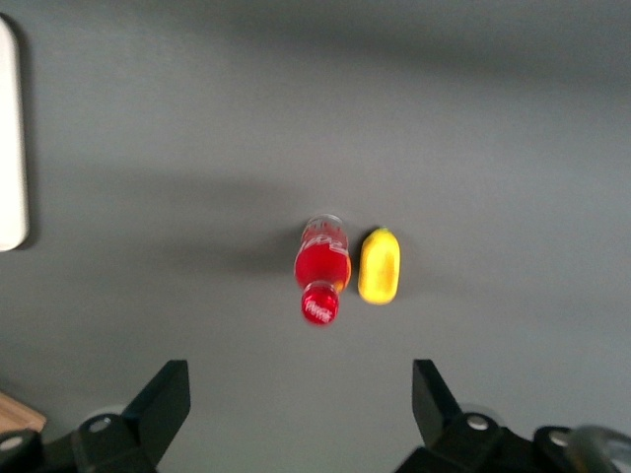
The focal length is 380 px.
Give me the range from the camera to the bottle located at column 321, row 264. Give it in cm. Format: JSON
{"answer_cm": 31.5}
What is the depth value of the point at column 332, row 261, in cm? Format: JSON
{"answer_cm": 32.0}
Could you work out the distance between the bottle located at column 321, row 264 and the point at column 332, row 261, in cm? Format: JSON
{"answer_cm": 1.1}
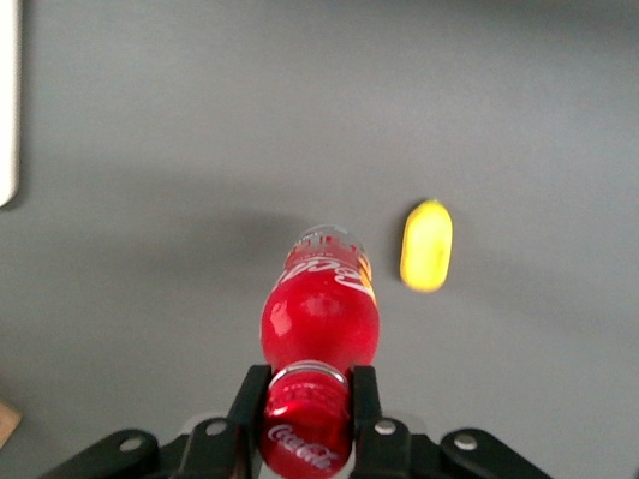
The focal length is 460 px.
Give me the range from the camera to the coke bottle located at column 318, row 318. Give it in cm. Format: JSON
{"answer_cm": 16.5}
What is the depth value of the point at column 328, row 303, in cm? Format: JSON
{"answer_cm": 17.1}
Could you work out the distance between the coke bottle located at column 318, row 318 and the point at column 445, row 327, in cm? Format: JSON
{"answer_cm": 35.3}
